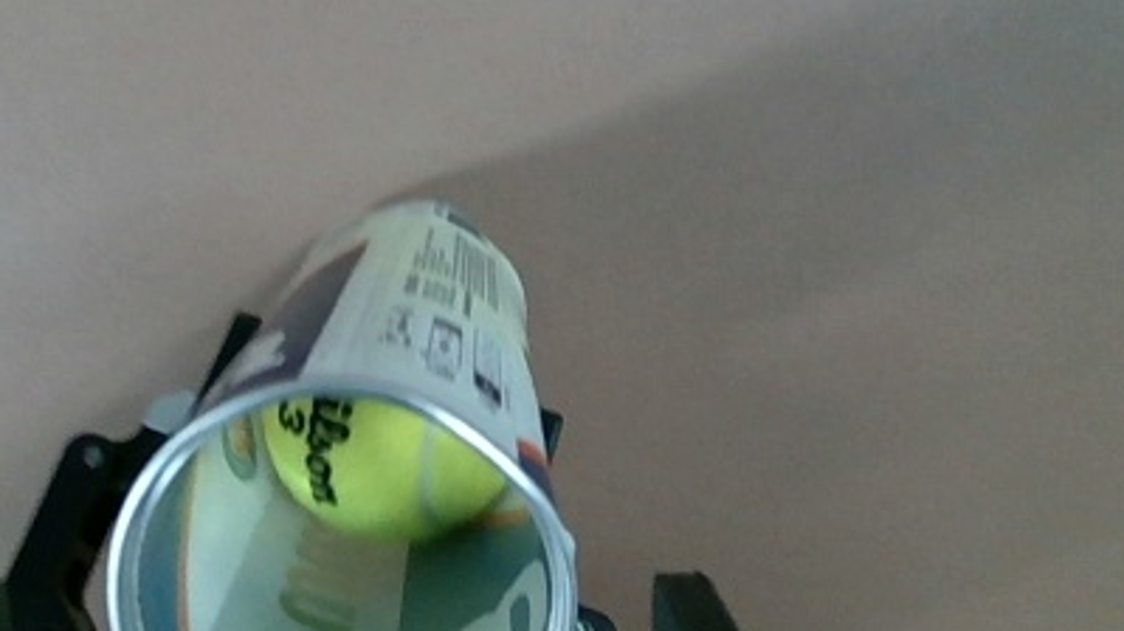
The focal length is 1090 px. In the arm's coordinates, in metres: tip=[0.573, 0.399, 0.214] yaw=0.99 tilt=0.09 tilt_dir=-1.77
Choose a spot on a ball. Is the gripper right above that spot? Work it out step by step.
Ball: at (387, 463)
Spot straight below the gripper: (385, 411)
Error right in the image: about 0.000 m
Error up in the image: about -0.013 m
Image right, in the arm's axes = (cos(yaw), sin(yaw)) = (cos(0.99), sin(0.99)) = (0.549, 0.836)
Image up, in the arm's axes = (-sin(yaw), cos(yaw)) = (-0.836, 0.549)
Move = error right * image right + error up * image up = 0.000 * (0.549, 0.836) + (-0.013) * (-0.836, 0.549) = (0.011, -0.007) m
New position = tip + move = (0.573, 0.399) + (0.011, -0.007) = (0.584, 0.392) m
Distance to move = sqrt(0.011^2 + (-0.007)^2) = 0.013 m
Lined up (within 0.02 m)? 0.013 < 0.02, so yes
